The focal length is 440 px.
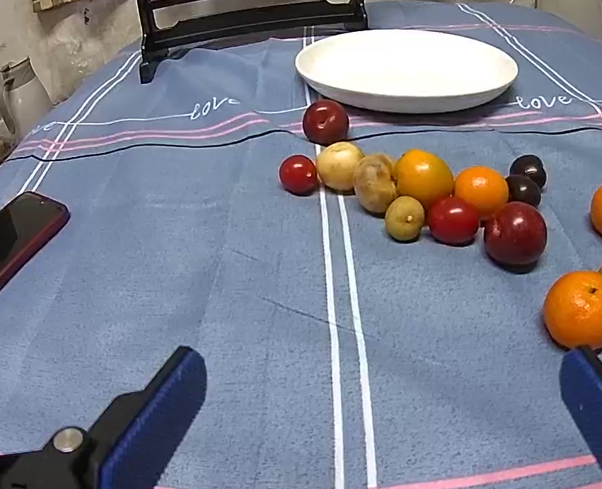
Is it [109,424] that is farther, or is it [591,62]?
[591,62]

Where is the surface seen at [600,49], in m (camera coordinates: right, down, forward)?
(0.480, -0.323, 0.536)

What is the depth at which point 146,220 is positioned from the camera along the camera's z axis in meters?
0.327

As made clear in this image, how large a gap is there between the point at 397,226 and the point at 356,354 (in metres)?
0.093

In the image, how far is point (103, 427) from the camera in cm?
7.8

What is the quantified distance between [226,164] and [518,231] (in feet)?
0.810

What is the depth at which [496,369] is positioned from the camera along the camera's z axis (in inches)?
7.58

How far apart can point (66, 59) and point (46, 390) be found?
56.42 inches

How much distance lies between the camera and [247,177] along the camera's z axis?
1.158 ft

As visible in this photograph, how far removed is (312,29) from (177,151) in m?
0.420

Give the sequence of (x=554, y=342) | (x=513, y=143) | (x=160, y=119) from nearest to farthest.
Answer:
(x=554, y=342) < (x=513, y=143) < (x=160, y=119)

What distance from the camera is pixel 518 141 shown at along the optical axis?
34.9cm

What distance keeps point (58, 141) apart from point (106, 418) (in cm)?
46.9

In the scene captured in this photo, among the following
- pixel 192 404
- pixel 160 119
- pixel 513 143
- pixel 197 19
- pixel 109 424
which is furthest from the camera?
pixel 197 19

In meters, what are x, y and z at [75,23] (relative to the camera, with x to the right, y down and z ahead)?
(-0.799, -0.711, 1.190)

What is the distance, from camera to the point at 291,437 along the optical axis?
0.589ft

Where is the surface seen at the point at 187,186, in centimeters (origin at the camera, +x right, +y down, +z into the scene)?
(-9.6, -4.7, 35.3)

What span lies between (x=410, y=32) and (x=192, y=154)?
1.185 ft

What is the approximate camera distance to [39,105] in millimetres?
941

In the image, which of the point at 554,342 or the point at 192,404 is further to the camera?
the point at 554,342

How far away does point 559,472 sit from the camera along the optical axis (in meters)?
0.137

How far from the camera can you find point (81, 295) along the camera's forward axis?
274 millimetres
